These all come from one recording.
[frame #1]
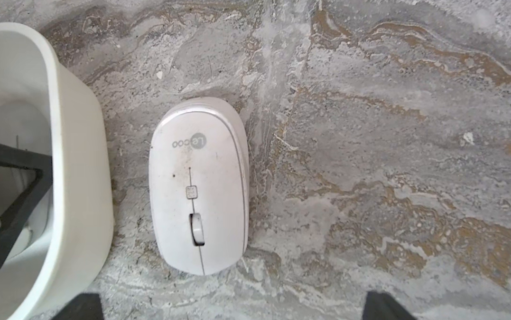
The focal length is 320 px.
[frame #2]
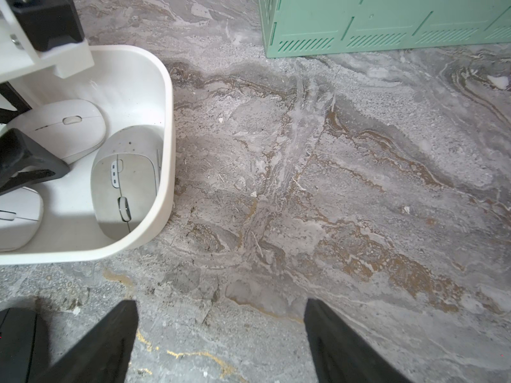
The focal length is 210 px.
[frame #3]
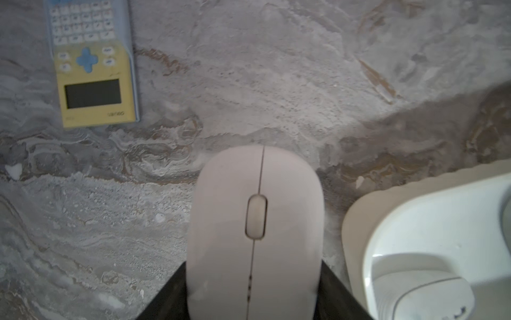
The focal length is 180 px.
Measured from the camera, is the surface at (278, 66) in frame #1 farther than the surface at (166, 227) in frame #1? yep
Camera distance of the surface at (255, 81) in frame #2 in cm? approximately 25.3 cm
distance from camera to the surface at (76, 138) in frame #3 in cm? approximately 19.8 cm
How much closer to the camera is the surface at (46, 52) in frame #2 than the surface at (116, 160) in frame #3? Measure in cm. 7.8 cm
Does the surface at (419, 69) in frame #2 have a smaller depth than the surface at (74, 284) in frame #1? nope
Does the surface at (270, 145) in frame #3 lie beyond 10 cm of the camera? yep
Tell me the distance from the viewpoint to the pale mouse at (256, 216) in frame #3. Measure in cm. approximately 6.7 cm
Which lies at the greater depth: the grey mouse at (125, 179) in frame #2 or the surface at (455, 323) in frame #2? the surface at (455, 323) in frame #2
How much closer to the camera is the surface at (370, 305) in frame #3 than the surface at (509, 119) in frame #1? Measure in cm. 6.4 cm
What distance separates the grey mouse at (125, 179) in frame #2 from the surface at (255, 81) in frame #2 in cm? approximately 17.8 cm
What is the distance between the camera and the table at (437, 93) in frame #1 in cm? approximately 19.4 cm
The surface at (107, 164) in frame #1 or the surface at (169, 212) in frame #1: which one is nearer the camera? the surface at (169, 212) in frame #1
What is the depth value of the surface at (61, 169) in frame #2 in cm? approximately 17.6 cm
